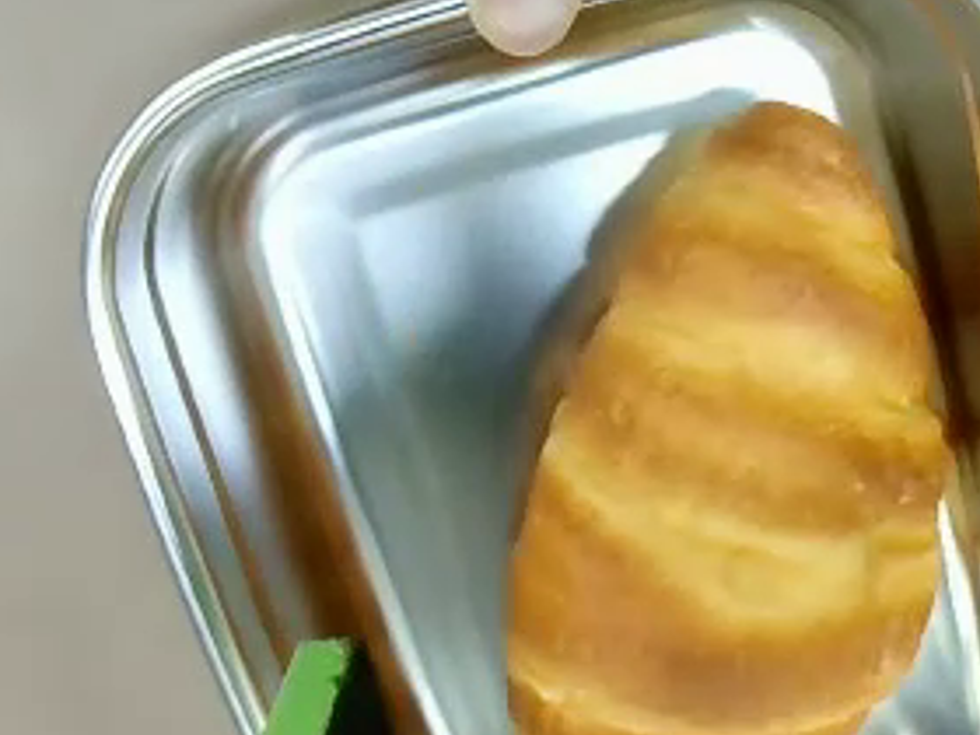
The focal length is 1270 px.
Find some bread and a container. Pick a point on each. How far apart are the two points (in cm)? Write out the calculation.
Bread: at (726, 512), depth ≈ 17.7 cm
Container: at (232, 369), depth ≈ 18.9 cm
Gap in the image plane ≈ 7.8 cm
Depth gap = 18.9 − 17.7 = 1.2 cm
Straight-line distance = √(gap in the image plane² + depth gap²) = √(7.8² + 1.2²) = 7.9 cm
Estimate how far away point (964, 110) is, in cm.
17.9
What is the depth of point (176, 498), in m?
0.163
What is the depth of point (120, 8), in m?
0.196
